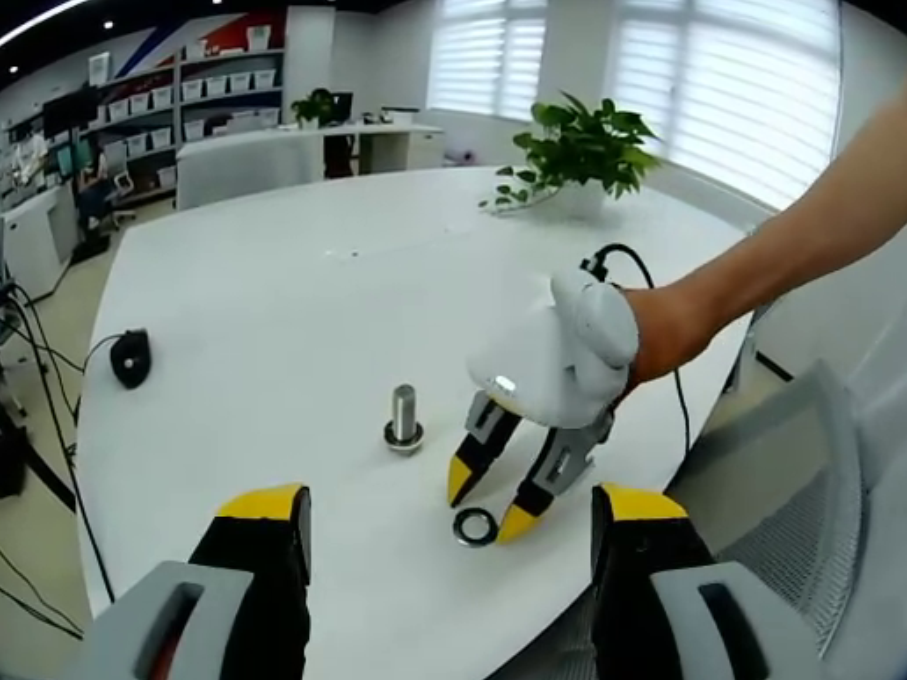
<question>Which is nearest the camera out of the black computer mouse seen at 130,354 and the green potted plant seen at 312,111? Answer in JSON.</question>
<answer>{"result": "black computer mouse"}</answer>
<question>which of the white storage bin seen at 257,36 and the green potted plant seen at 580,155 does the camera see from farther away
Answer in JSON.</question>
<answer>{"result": "white storage bin"}</answer>
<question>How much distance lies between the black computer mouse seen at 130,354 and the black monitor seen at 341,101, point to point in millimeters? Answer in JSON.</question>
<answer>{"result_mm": 3316}</answer>
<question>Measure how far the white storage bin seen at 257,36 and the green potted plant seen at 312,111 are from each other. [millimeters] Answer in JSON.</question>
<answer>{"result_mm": 2085}</answer>
